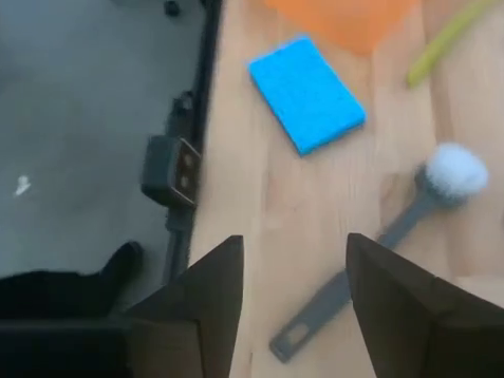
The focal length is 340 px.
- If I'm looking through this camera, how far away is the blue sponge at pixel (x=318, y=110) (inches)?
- 11.2 in, roughly.
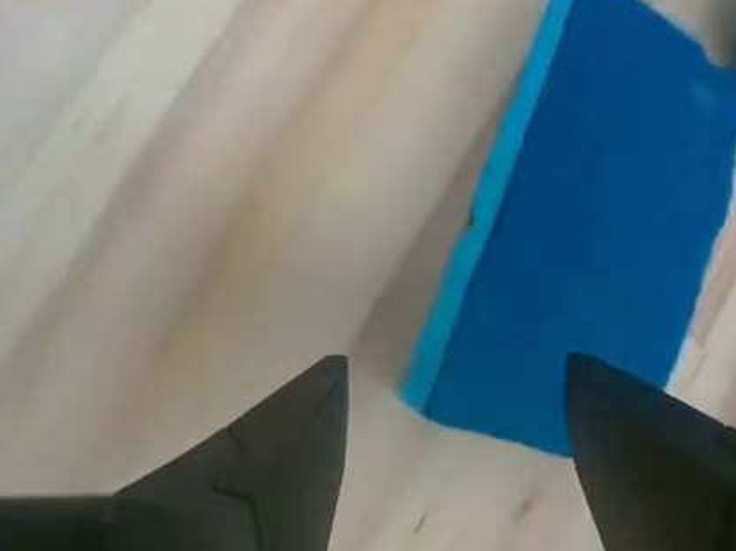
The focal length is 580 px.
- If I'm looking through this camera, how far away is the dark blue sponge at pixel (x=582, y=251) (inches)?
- 5.2 in, roughly.
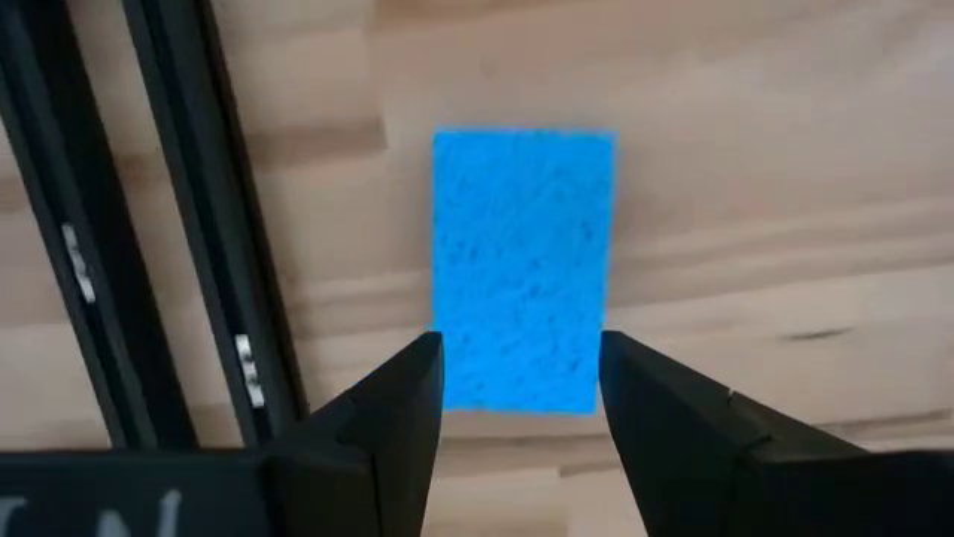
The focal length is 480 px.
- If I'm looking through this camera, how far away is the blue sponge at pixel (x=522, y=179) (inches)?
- 6.5 in, roughly.
